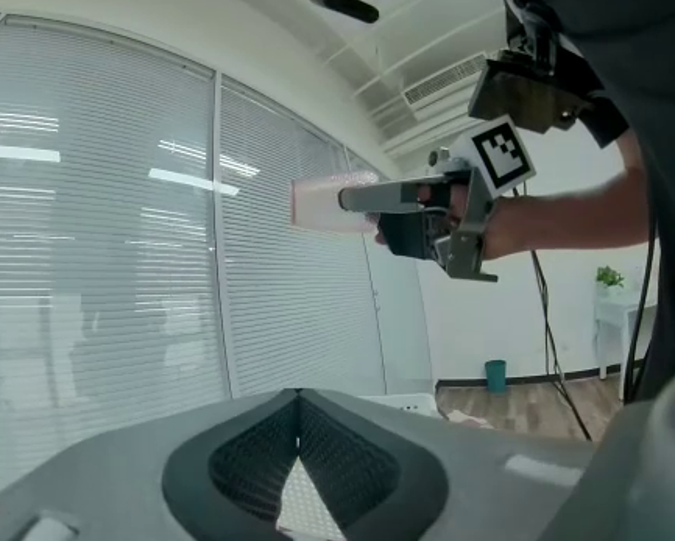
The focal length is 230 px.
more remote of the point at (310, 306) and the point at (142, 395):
point at (310, 306)
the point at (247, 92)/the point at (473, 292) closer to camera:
point at (247, 92)
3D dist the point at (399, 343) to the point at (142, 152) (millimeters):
2005
